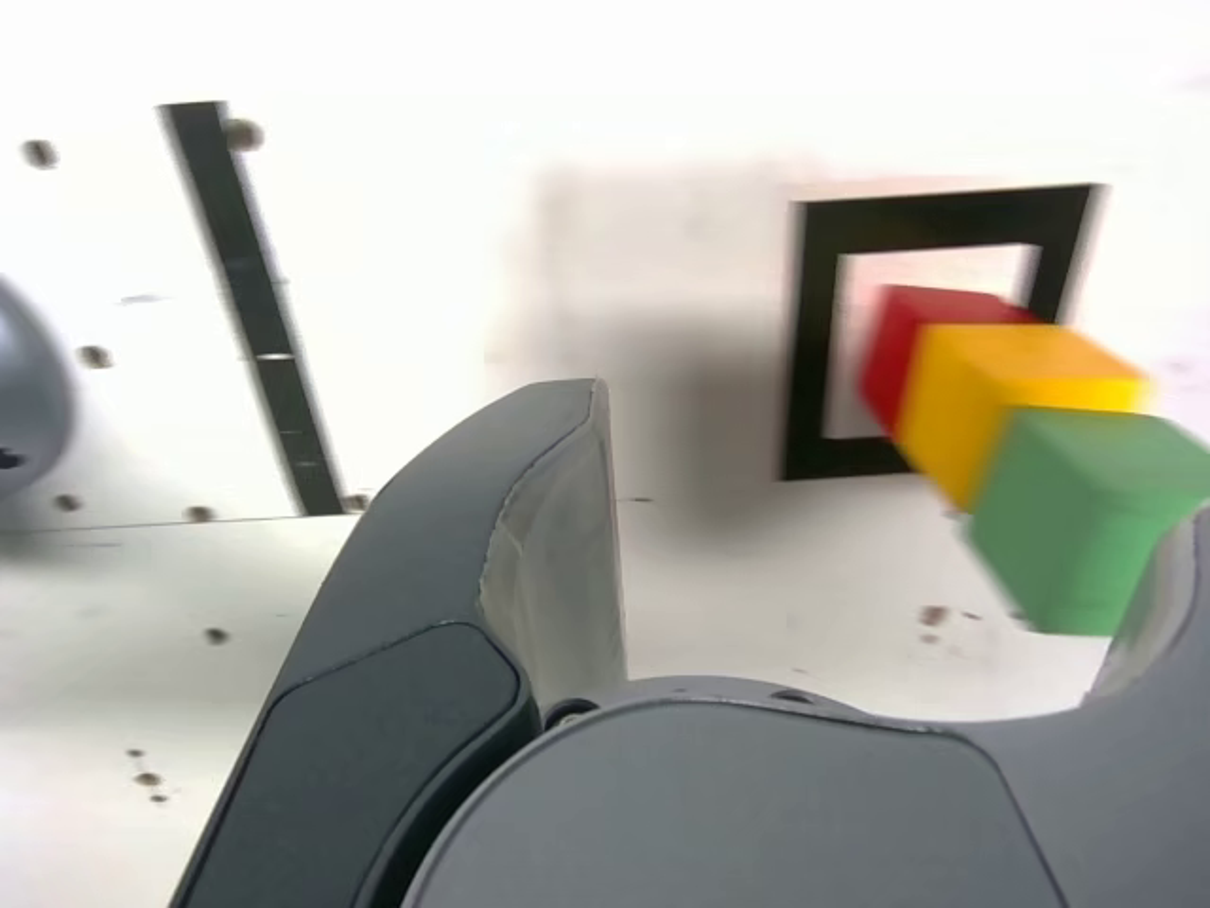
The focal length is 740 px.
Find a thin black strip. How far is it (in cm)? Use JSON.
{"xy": [195, 123], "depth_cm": 21.8}
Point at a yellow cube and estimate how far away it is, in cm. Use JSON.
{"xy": [972, 369], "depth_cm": 19.4}
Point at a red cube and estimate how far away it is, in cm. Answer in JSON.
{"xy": [910, 311], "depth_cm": 23.2}
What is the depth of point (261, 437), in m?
0.274
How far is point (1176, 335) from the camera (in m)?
0.259
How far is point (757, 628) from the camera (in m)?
0.328
